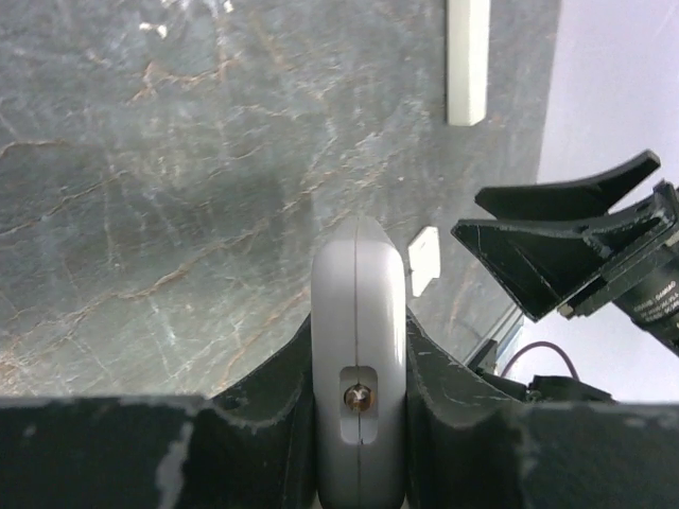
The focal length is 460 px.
If you measured from the camera, would point <115, 130> or point <258, 355> be closer? point <115, 130>
Now determine: point <463, 133> or point <463, 322>, which is farther from the camera? point <463, 322>
Point <647, 104> vs point <131, 212>: how much deeper into the scene is the first (meters)? 0.463
Next, the distance between point <115, 130> and point <258, 355>. In meters, please. 0.119
From this vantage point, how far off is point <564, 85> (meters)? 0.666
